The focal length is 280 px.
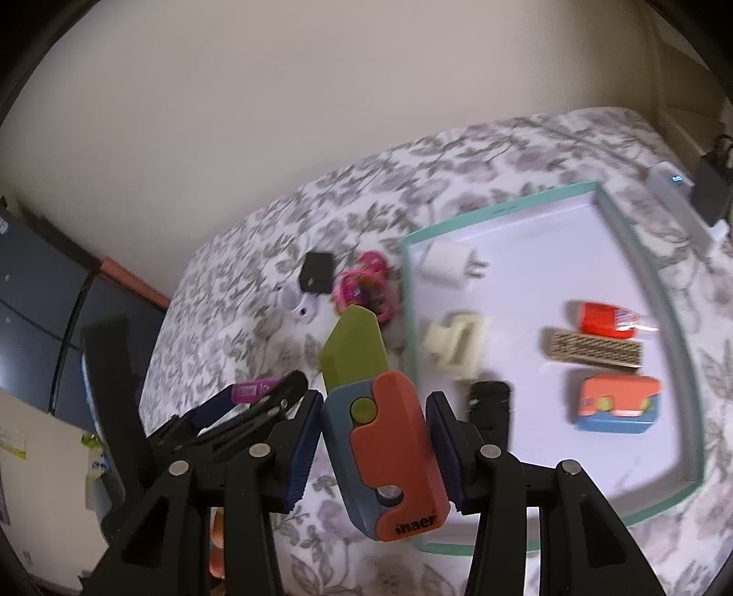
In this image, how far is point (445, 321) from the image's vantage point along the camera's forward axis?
0.841ft

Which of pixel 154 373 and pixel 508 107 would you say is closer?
pixel 508 107

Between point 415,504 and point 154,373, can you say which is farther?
point 154,373

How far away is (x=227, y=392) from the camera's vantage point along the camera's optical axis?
0.222m

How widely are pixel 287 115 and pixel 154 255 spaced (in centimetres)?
99.0

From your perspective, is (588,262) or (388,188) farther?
(388,188)

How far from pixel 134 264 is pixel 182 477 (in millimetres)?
1602

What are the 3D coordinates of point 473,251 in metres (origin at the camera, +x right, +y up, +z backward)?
(0.095, 0.067, -0.246)

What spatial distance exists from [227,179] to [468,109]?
0.575 meters

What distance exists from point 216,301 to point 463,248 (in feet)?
1.708

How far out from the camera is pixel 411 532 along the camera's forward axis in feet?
0.287

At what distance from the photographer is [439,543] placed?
0.159 m

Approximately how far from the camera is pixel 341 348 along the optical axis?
0.392ft

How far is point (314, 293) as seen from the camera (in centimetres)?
37.4

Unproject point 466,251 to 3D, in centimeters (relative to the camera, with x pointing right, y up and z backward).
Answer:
(8.7, 6.6, -24.4)

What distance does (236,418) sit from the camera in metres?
0.137

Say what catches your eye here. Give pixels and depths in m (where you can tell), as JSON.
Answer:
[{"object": "tray", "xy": [642, 256]}, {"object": "red tube", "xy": [599, 319], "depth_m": 0.162}, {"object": "charger", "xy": [451, 267], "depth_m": 0.245}]

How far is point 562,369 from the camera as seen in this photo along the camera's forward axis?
0.601 ft
